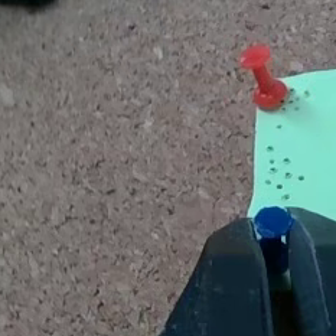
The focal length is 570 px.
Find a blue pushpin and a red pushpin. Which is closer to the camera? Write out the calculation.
Blue pushpin: pixel (273, 224), depth ~ 9.4 cm
Red pushpin: pixel (264, 78), depth ~ 12.2 cm
Comparison: 9.4 < 12.2
Closer to the camera: blue pushpin
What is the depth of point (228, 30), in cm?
14.4
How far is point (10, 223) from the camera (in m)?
0.124
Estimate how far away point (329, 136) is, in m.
0.120
